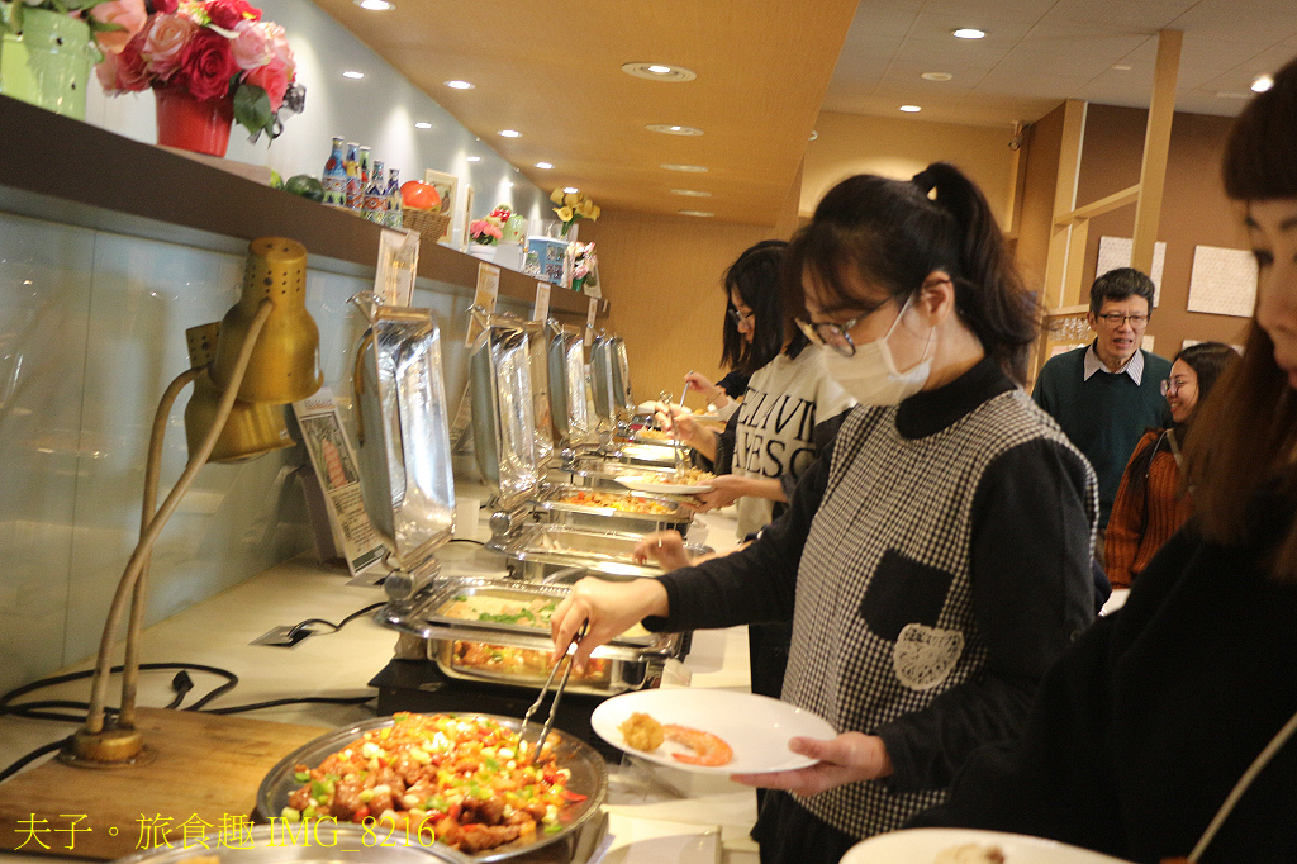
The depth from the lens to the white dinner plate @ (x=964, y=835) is 1183 millimetres.
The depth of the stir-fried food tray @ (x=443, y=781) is 1552 millimetres.
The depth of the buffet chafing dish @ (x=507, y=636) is 1874 millimetres.
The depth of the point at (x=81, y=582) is 1981 millimetres.
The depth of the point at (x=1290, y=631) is 1138 millimetres.
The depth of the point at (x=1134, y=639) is 1217 millimetres.
